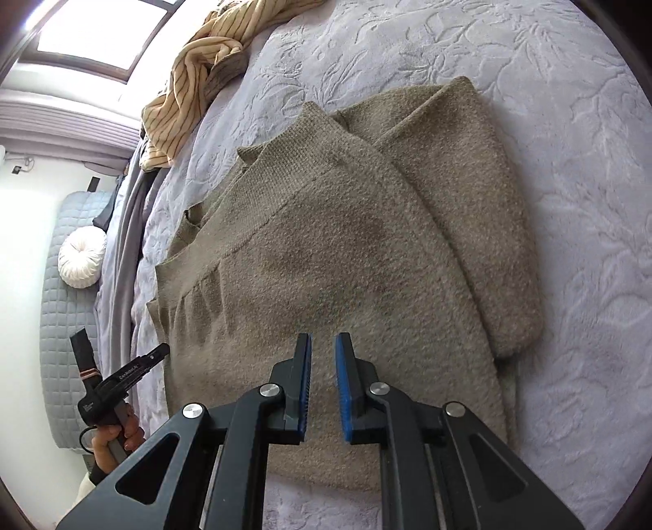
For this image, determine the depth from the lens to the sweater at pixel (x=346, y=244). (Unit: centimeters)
14.3 centimeters
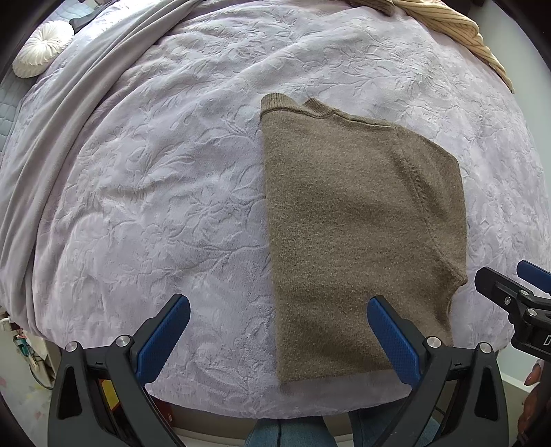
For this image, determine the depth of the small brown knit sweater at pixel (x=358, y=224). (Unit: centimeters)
20.8 centimeters
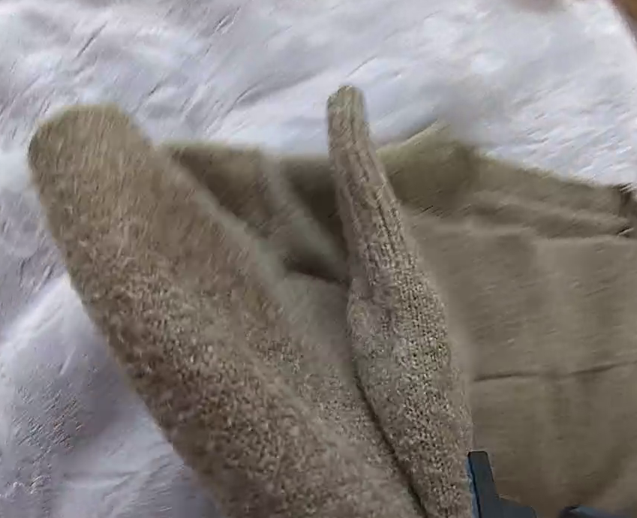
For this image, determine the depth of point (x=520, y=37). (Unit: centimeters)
30.6 centimeters
